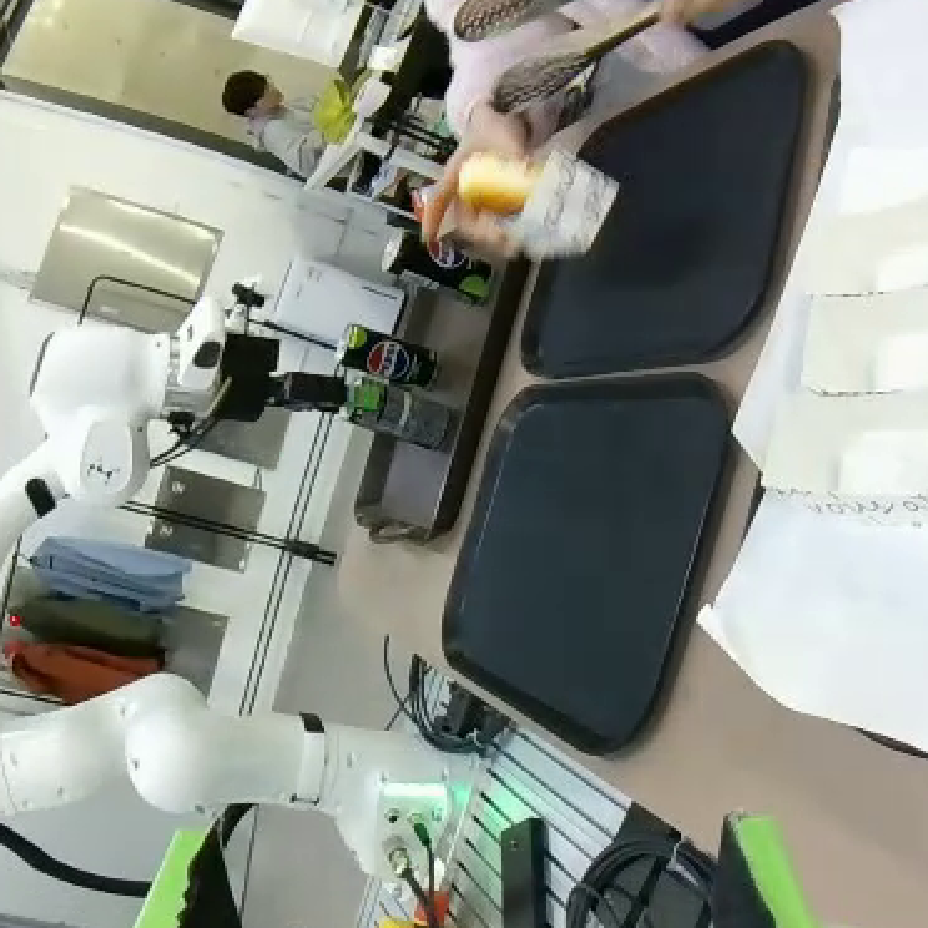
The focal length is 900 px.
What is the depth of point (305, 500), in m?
4.483
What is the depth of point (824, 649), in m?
0.422
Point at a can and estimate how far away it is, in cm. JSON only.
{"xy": [370, 352], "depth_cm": 102.3}
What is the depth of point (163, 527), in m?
4.298
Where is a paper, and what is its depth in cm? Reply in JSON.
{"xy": [901, 634], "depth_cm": 38.8}
